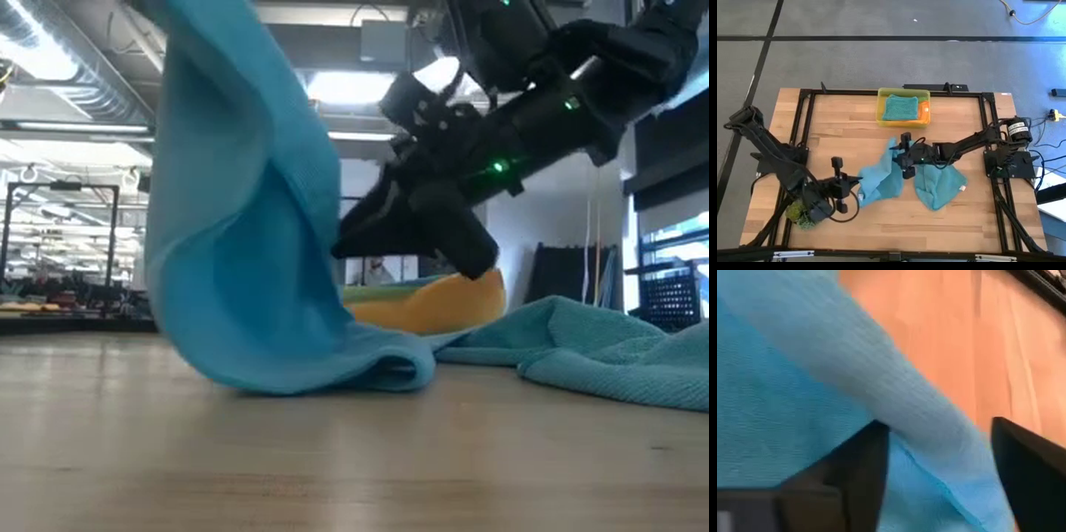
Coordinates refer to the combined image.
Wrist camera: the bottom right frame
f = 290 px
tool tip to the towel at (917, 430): 1 cm.
